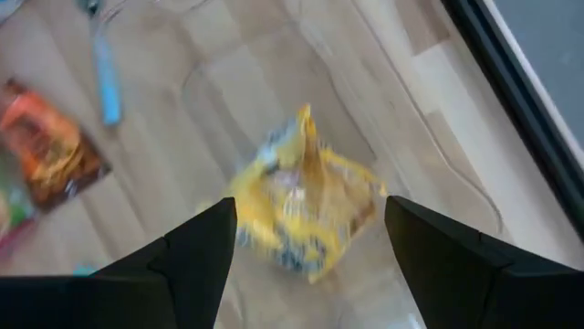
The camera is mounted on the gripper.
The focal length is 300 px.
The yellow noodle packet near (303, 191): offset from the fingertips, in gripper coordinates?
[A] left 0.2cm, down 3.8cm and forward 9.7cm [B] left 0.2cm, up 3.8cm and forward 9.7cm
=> A
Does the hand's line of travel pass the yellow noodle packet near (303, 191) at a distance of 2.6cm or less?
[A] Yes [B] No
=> B
